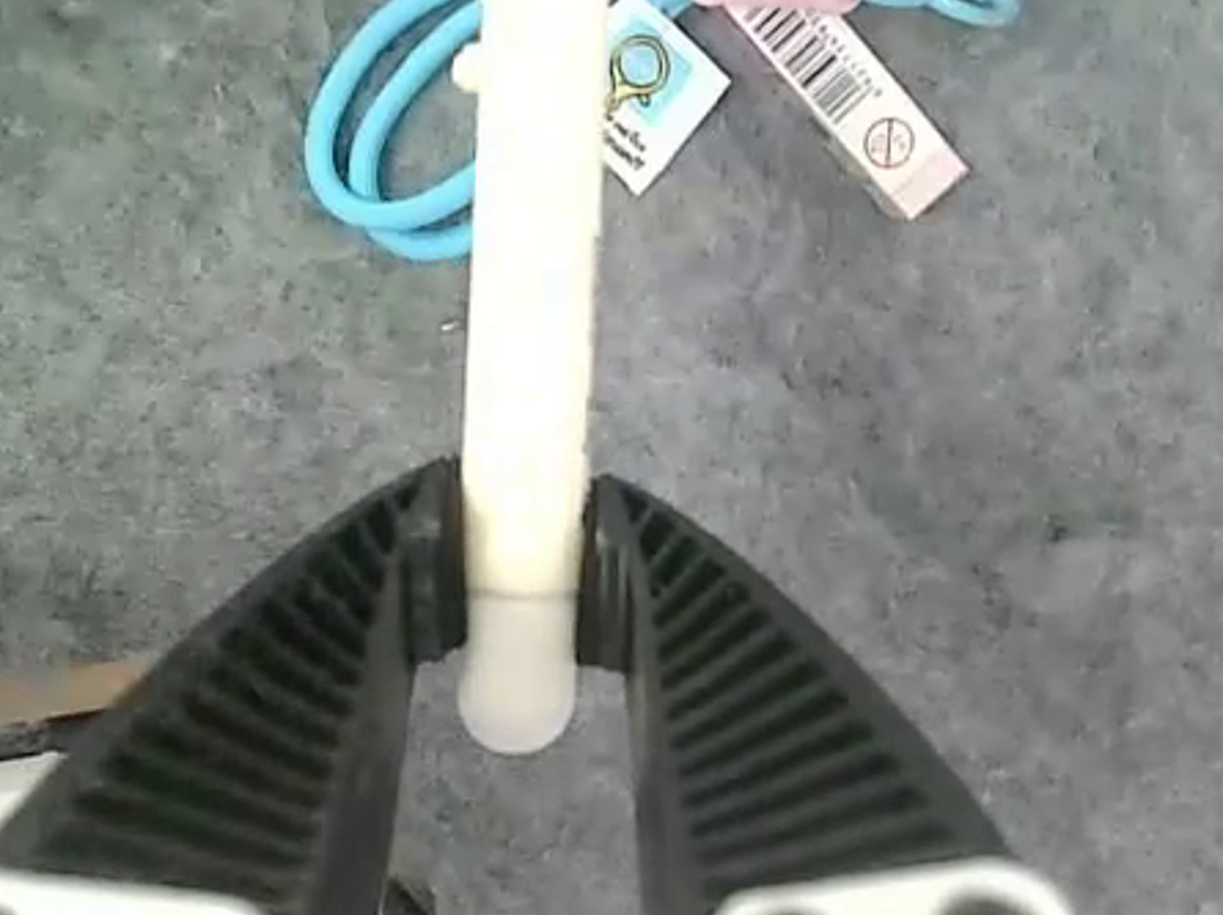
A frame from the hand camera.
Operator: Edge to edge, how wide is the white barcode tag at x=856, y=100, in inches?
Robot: 0.7 inches
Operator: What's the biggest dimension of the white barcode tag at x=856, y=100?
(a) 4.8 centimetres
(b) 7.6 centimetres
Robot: (a) 4.8 centimetres
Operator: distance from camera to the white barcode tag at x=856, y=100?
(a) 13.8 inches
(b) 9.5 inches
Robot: (b) 9.5 inches
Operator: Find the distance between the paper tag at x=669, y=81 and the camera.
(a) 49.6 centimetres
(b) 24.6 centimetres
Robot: (b) 24.6 centimetres
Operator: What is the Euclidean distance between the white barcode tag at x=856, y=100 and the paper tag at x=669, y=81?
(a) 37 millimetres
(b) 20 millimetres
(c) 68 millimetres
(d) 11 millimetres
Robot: (a) 37 millimetres
